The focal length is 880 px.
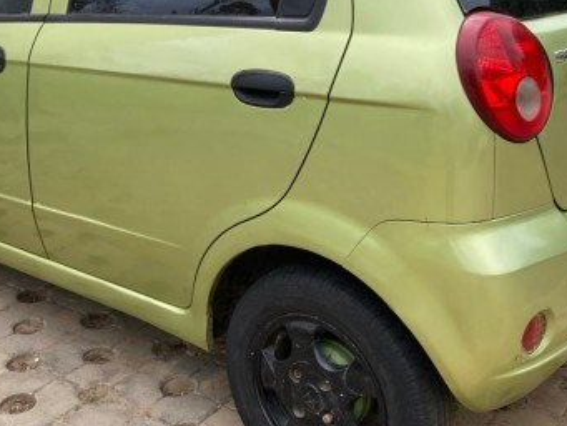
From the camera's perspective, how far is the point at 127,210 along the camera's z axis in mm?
2611

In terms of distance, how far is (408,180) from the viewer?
2.00 metres

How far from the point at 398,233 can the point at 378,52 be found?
16.5 inches

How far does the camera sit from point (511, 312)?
2.00 m

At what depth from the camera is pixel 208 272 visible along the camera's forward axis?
97.1 inches

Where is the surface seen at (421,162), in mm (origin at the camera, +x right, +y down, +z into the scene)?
(307, -114, 1970)

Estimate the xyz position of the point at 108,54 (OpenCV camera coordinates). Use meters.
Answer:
(-0.50, -0.46, 2.51)

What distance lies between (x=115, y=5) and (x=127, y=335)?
1.31 metres

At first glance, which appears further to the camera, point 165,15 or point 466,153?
point 165,15

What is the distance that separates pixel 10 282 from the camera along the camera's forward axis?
373 cm

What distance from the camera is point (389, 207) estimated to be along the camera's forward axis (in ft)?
6.70

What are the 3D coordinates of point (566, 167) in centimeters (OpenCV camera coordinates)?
(68, -11, 214)

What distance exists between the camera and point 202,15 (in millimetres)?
2367

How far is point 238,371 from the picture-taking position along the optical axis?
2.52 m

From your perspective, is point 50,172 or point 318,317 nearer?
point 318,317

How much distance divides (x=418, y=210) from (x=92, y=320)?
1814 mm

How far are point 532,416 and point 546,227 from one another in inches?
38.4

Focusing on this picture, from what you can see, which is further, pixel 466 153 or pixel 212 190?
pixel 212 190

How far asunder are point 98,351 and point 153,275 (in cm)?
69

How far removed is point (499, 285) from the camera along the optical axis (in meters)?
1.97

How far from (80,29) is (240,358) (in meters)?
1.08
